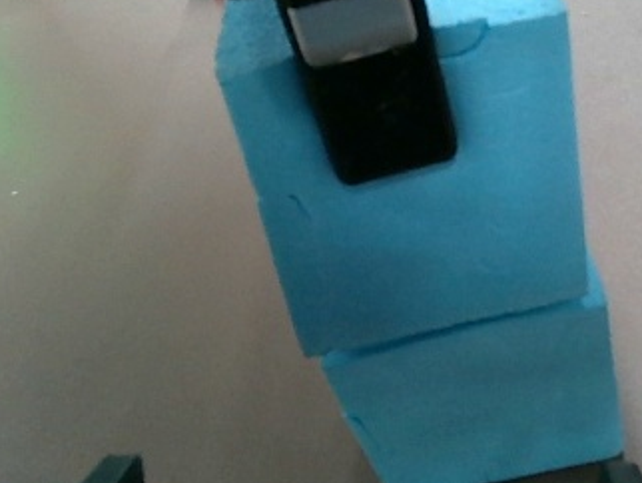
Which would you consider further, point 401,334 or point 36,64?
point 36,64

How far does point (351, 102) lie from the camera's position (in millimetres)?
122

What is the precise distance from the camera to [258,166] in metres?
0.14

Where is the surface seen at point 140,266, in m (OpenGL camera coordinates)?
(-0.072, -0.010, -0.326)

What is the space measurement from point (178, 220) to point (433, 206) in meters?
0.21

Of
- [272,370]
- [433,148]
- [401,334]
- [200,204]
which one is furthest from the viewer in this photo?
[200,204]

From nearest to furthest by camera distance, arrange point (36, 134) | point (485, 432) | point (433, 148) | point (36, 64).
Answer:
point (433, 148)
point (485, 432)
point (36, 134)
point (36, 64)

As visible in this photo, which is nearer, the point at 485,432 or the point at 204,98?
the point at 485,432

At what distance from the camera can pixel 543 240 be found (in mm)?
148

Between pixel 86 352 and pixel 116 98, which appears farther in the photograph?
pixel 116 98

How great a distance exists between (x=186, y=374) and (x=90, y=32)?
336mm

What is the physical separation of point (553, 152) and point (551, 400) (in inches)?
2.81

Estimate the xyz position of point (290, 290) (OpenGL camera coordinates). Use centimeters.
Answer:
(-0.6, -0.9, -15.5)

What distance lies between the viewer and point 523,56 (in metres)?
0.12

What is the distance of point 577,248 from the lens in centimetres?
15.0

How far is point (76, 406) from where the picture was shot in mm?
282

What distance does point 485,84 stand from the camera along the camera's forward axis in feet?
0.41

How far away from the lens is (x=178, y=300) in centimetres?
30.3

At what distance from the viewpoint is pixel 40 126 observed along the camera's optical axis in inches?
17.77

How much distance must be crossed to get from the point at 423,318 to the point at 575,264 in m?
0.03

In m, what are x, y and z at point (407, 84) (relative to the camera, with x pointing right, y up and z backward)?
(0.014, 0.025, -0.120)

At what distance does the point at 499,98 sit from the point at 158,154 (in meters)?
0.28

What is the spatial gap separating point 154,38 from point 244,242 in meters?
0.23
